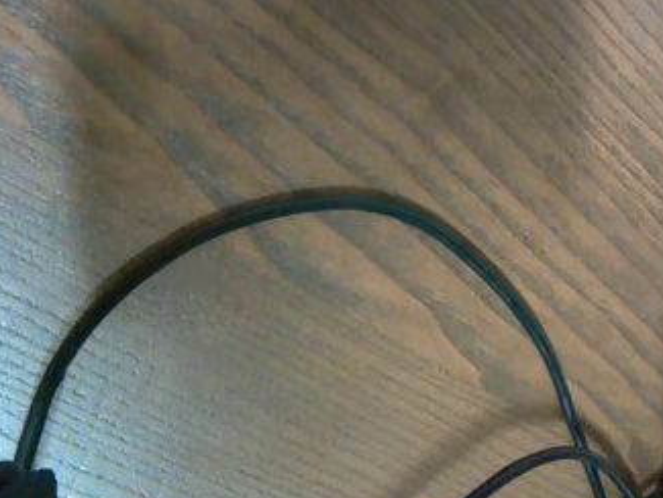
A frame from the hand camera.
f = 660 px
> Give the range difference of the point at (580, 1) relative to the point at (86, 284). Use a full sentence.
The depth offset of the point at (580, 1) relative to the point at (86, 284) is 1.4 in.
> I need to know which of the point at (588, 376) and the point at (213, 45) is farther from the camera. Use a full sentence.
Of the point at (588, 376) and the point at (213, 45), the more remote from the camera is the point at (588, 376).
> Is the point at (129, 358) nearer than 10 in to the camera or not? Yes or no?
Yes
